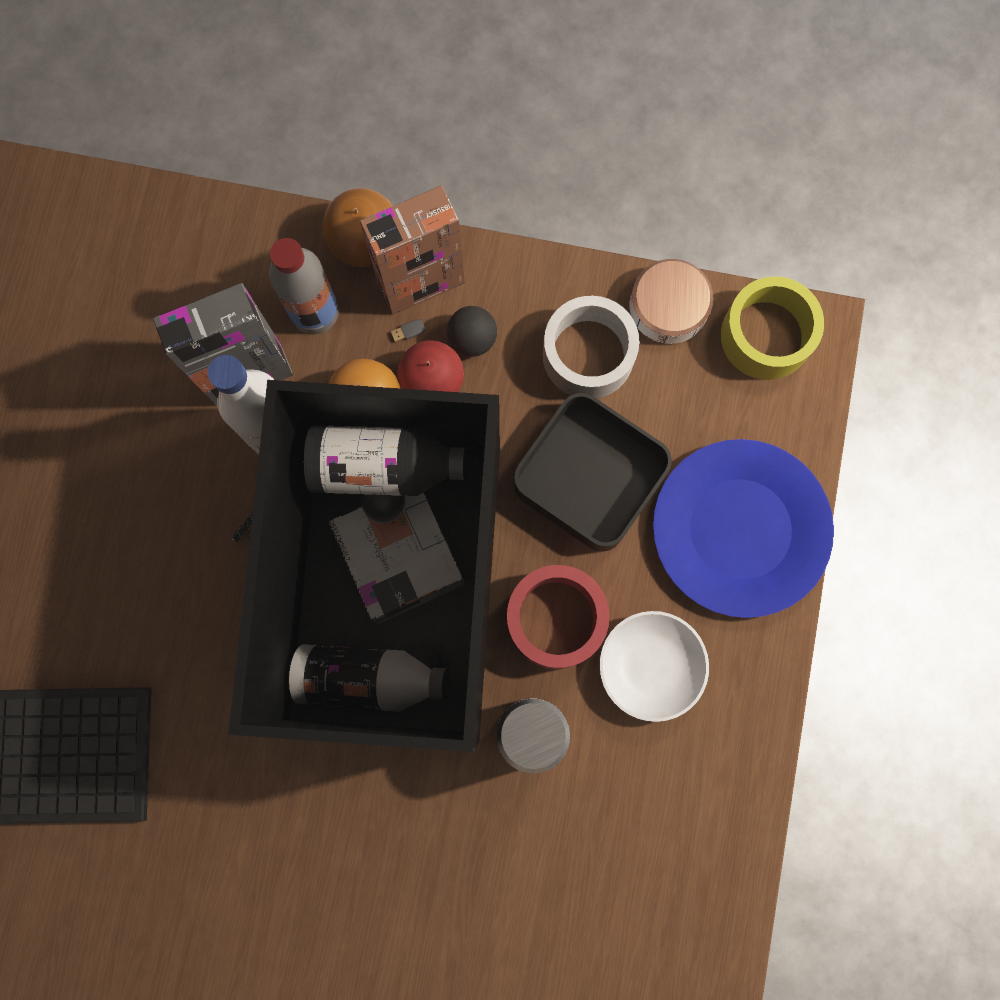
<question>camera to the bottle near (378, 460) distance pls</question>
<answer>around 101.5 cm</answer>
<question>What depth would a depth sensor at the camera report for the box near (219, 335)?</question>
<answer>around 101.7 cm</answer>
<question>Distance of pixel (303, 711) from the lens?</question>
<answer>around 112.8 cm</answer>
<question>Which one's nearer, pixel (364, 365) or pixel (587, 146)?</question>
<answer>pixel (364, 365)</answer>
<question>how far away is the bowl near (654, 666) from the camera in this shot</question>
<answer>around 113.4 cm</answer>
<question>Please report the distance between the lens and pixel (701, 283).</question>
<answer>around 117.2 cm</answer>
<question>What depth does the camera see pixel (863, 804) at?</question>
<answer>around 181.0 cm</answer>
